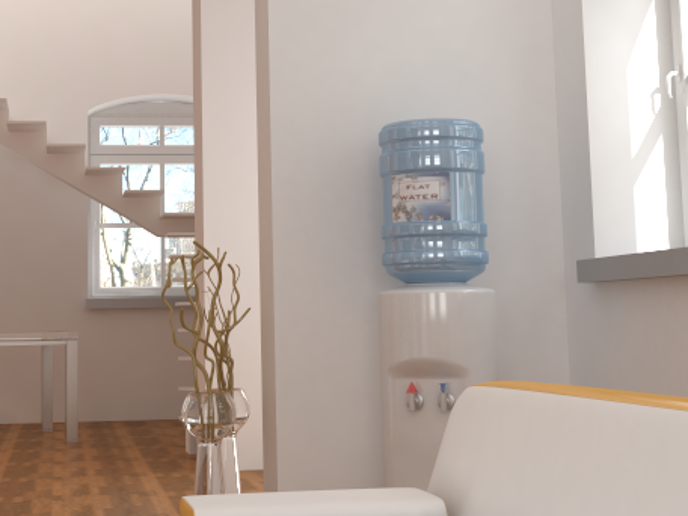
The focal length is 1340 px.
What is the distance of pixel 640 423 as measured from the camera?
88.8 inches

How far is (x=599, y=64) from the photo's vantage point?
4.94m

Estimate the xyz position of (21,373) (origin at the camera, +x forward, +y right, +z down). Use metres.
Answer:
(10.96, -2.65, 0.95)

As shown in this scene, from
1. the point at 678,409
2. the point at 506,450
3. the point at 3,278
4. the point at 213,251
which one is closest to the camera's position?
the point at 678,409

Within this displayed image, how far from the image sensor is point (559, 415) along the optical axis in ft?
8.45

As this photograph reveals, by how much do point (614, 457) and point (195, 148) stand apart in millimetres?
5723

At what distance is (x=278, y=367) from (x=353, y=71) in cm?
115

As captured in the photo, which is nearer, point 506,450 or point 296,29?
point 506,450

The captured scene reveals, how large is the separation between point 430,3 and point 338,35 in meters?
0.39

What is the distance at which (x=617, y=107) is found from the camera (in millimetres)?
4941

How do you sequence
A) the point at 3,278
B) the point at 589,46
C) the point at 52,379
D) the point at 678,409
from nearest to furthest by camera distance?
the point at 678,409 → the point at 589,46 → the point at 52,379 → the point at 3,278

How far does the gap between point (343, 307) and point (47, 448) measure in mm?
4289

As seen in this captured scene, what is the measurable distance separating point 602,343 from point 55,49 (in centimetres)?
742

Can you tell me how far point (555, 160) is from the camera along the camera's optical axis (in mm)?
5209

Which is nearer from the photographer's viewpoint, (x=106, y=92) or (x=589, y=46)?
(x=589, y=46)

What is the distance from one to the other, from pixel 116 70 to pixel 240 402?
665 centimetres

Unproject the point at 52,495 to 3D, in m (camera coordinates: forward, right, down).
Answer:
(6.35, -1.38, 1.12)

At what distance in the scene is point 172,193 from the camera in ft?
43.9

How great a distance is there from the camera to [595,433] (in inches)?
94.5

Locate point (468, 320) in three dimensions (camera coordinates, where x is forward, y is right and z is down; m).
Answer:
(4.63, 0.42, 0.21)

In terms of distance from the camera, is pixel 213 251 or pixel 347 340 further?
pixel 213 251

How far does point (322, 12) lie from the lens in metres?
5.05

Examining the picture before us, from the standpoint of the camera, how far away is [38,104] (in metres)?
11.1
